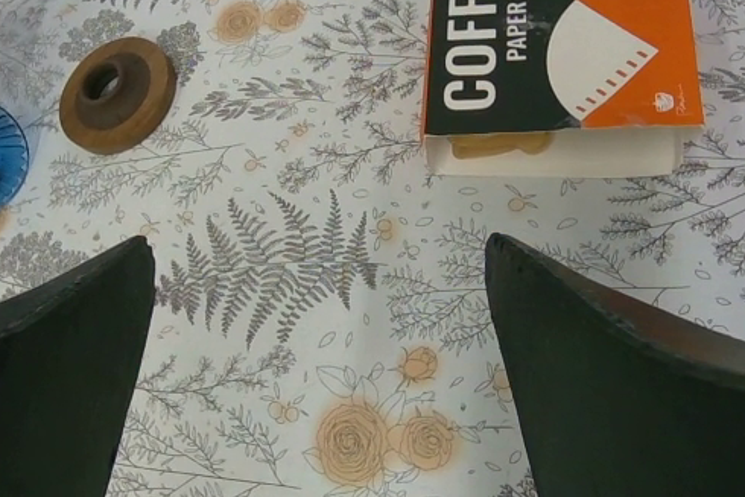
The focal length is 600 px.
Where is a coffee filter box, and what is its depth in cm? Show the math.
Location: (563, 69)
Endpoints: (427, 71), (693, 40)
Span in the image = sqrt((693 - 427)^2 + (71 - 40)^2) = 268 px
Actual span ≈ 13.1 cm
Distance = focal length * actual span / span in the image = 600 * 13.1 / 268 = 29.3 cm
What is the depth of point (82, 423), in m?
0.105
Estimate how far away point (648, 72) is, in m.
0.291
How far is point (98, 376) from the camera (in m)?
0.112
